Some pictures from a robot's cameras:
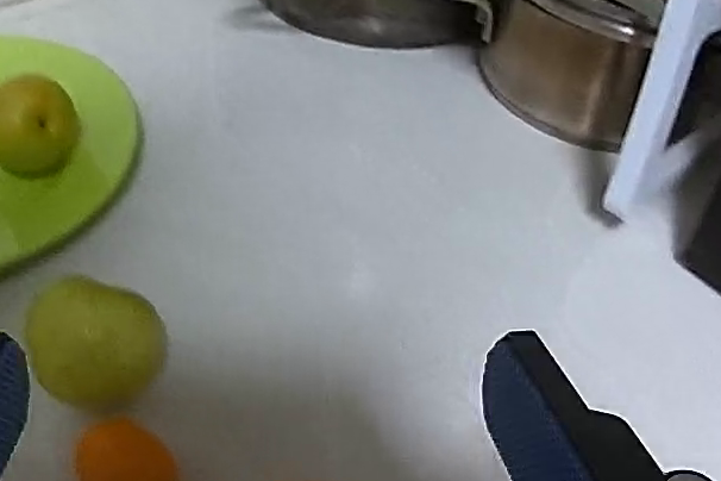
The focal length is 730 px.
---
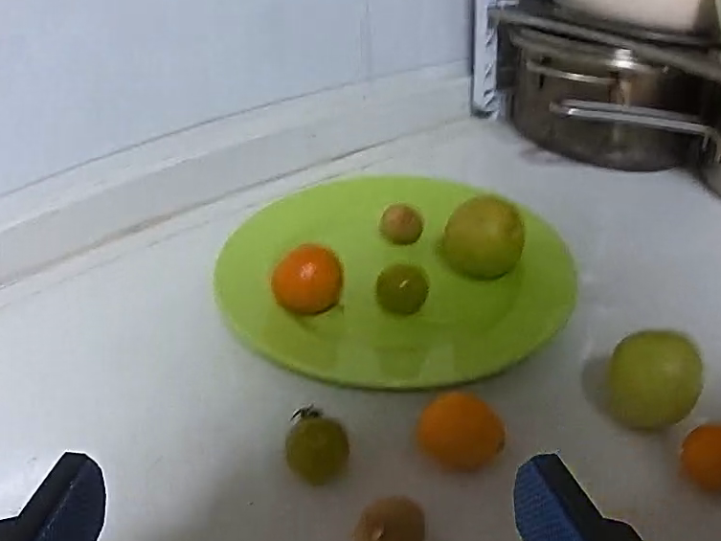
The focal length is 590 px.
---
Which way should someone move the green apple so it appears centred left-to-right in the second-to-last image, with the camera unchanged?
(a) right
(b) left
(a) right

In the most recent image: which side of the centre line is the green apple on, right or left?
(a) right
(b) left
(a) right

